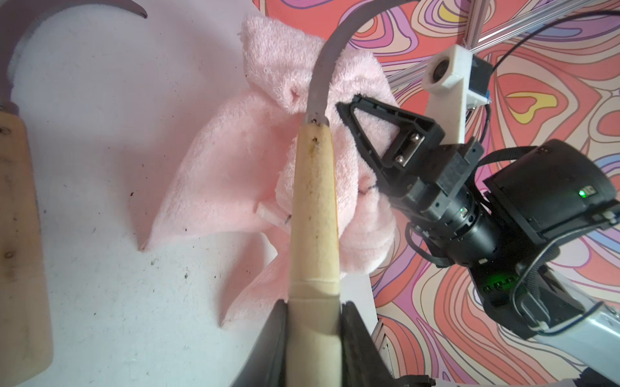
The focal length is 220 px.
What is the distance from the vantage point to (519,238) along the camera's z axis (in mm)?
196

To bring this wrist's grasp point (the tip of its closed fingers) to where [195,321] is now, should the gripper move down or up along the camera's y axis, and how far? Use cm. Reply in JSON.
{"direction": "down", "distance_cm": 6.0}

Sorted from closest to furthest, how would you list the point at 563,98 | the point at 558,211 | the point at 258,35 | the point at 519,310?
the point at 258,35 < the point at 558,211 < the point at 519,310 < the point at 563,98

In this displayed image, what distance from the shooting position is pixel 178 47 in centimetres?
24.6

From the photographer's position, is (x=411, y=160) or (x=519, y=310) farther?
(x=519, y=310)

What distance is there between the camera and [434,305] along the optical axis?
2.122 feet

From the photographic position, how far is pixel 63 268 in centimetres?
13.3

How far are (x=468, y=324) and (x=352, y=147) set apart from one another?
71.9cm

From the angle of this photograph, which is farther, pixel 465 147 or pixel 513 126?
pixel 513 126

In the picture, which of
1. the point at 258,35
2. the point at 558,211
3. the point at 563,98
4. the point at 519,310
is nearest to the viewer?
the point at 258,35

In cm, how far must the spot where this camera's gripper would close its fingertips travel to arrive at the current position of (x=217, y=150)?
11.6

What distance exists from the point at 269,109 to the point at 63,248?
0.154 metres

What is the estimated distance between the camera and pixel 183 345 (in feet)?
0.595

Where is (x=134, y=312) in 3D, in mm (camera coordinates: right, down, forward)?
(-129, 83, 158)

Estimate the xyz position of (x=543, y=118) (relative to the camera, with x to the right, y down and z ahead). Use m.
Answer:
(0.629, -0.181, 0.585)

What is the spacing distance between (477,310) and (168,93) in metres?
0.823

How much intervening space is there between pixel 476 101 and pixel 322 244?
0.202 metres

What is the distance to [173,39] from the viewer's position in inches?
9.56

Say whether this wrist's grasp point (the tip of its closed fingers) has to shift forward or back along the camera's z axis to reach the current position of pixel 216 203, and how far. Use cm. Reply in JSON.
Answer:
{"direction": "forward", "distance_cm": 6.8}

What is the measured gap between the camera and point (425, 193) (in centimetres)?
16.2

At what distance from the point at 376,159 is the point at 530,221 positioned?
14.1 centimetres

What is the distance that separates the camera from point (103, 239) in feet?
0.499

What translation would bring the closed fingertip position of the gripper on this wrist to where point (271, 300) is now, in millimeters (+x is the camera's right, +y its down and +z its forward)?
(-37, 46, 106)

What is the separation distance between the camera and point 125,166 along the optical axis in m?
0.174

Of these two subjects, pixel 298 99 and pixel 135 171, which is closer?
pixel 298 99

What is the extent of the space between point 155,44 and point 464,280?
32.04 inches

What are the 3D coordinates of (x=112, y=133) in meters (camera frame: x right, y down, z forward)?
(-0.157, -0.042, 0.170)
